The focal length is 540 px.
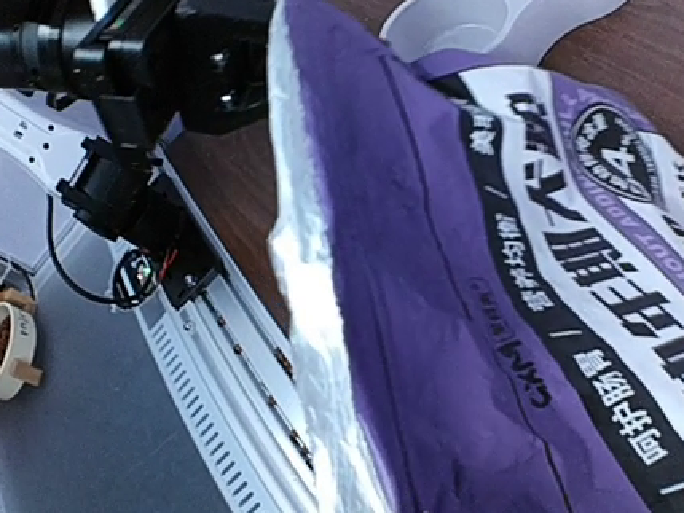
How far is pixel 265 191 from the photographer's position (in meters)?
0.550

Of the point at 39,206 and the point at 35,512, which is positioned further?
the point at 39,206

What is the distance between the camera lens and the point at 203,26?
0.576 feet

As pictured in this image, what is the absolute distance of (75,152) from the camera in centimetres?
45.8

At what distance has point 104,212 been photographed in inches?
18.66

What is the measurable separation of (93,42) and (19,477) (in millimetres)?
614

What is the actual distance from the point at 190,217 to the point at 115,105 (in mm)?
413

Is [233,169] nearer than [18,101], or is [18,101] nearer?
[18,101]

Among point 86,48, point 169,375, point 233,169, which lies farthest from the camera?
point 233,169

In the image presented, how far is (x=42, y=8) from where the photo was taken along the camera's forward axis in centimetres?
19.2

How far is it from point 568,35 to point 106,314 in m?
0.582

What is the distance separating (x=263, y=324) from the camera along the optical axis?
474 millimetres

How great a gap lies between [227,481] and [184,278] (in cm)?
21.6

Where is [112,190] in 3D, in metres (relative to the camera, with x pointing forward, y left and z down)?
(0.475, 0.216, -0.061)

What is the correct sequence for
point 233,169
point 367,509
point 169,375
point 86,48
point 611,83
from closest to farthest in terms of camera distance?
point 367,509
point 86,48
point 611,83
point 169,375
point 233,169

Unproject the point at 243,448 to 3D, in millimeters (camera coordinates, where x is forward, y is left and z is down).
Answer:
(428, 84, 159)

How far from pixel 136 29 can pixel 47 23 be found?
0.210 feet

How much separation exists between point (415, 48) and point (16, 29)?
15.62 inches

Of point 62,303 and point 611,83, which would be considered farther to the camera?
point 62,303

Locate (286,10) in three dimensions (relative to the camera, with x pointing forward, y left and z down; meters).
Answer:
(0.157, 0.019, -0.077)

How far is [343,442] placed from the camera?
0.099 metres

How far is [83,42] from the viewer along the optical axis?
0.165m

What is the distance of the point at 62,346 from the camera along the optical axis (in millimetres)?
614
